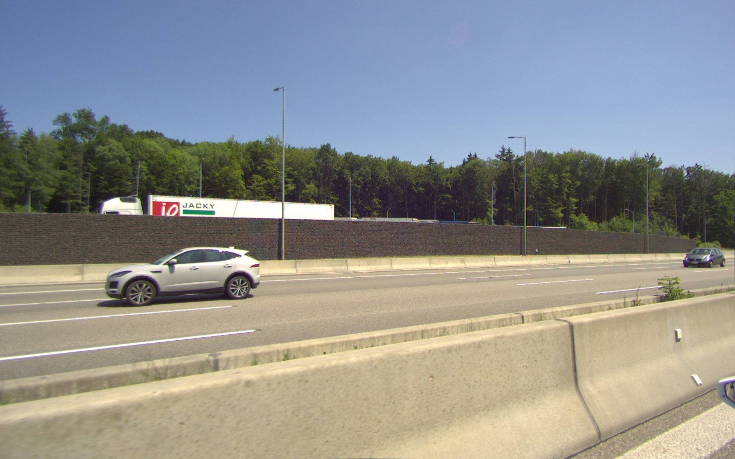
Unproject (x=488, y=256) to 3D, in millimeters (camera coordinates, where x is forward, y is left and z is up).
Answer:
(31952, -10007, -1983)

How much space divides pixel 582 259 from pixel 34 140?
103 meters

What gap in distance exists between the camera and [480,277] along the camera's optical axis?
18578mm

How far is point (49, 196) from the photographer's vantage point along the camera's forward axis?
79.9m

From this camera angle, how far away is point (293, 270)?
12.9 metres

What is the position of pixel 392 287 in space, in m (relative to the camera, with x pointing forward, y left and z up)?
(14.61, -0.85, -2.05)

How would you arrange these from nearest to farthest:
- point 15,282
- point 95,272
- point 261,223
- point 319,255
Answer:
point 15,282 → point 95,272 → point 261,223 → point 319,255

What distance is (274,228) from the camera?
26504mm

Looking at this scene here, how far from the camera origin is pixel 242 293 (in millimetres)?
12760

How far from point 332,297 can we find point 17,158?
97.4 meters

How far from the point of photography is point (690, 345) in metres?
3.97

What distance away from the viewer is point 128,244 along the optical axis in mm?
22153

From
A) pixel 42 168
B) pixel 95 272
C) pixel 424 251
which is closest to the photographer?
pixel 95 272

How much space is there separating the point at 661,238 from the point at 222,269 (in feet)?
216

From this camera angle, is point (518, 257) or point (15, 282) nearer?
point (15, 282)

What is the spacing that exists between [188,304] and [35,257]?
16126 millimetres

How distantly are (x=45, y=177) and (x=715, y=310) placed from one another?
105 m

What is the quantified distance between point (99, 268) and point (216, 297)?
34.5ft

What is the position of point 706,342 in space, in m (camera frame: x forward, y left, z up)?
(4.19, -3.74, -1.18)

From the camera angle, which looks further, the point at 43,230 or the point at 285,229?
the point at 285,229

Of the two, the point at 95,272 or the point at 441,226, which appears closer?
the point at 95,272

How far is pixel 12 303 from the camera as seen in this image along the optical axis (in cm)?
1102

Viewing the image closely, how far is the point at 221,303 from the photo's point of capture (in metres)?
10.7
